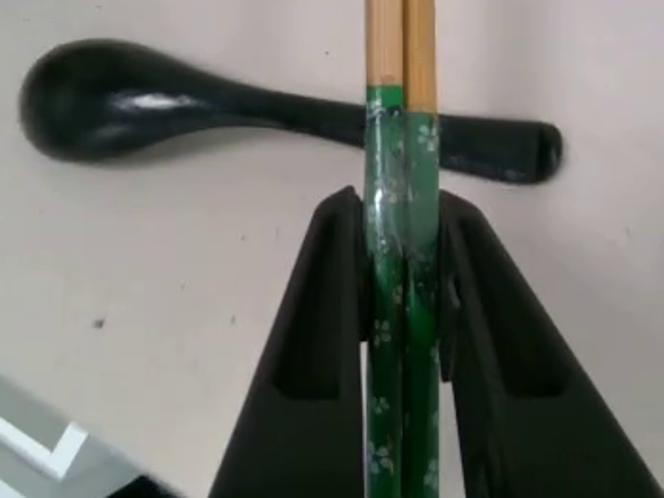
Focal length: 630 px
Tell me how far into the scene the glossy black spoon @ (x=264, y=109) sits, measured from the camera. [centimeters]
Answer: 18.1 cm.
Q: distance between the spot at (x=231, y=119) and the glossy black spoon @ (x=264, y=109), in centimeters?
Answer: 1.0 cm.
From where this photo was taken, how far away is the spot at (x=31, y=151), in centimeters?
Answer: 20.2 cm.
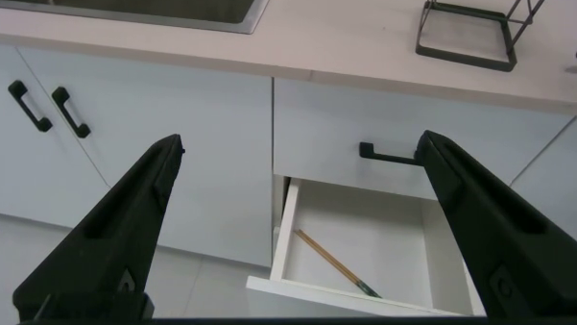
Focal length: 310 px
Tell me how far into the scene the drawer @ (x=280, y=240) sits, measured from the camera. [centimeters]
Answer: 48.9 cm.
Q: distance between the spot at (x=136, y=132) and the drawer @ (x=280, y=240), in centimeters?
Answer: 29.3 cm.
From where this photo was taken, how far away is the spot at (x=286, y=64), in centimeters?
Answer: 36.5 cm.
